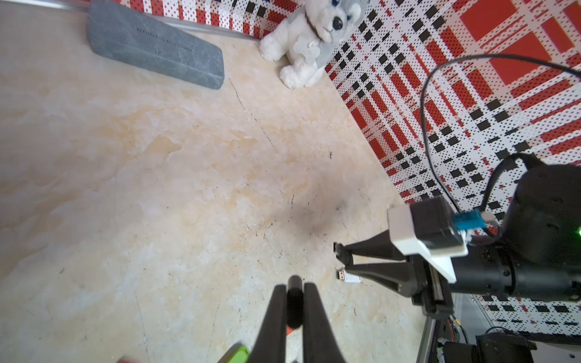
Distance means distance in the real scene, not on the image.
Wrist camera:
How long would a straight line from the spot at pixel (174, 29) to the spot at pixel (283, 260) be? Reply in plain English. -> I get 0.36m.
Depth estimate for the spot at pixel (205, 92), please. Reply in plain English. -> That's 0.34m.
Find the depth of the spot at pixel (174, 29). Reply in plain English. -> It's 0.30m away.
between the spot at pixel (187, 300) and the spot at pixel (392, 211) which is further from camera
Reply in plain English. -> Farther: the spot at pixel (187, 300)
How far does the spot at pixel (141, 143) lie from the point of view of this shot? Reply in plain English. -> 0.25m or so.
